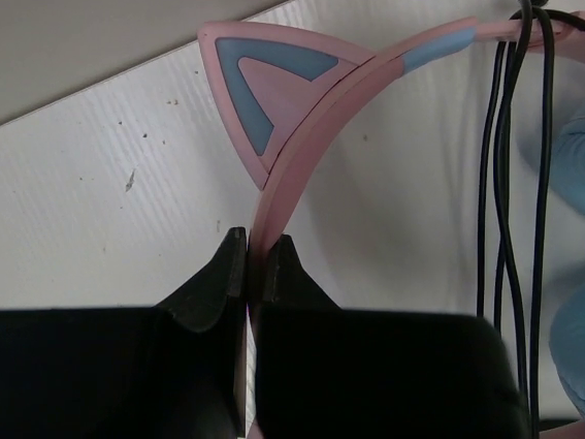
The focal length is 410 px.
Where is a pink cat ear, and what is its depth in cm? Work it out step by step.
Position in the image: (268, 71)
Opposite edges: (203, 26), (307, 113)
Size in pixels = sqrt((307 - 203)**2 + (113 - 26)**2) = 136 px
Actual size ~ 4.0 cm
Distance = focal length * actual size / size in pixels = 410 * 4.0 / 136 = 12.1 cm
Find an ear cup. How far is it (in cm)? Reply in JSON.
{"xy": [580, 152], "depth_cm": 14.0}
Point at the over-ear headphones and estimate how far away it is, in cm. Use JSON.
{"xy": [289, 87], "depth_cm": 12.2}
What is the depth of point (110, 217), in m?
0.20
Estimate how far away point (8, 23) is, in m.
0.18
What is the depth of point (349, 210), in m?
0.19
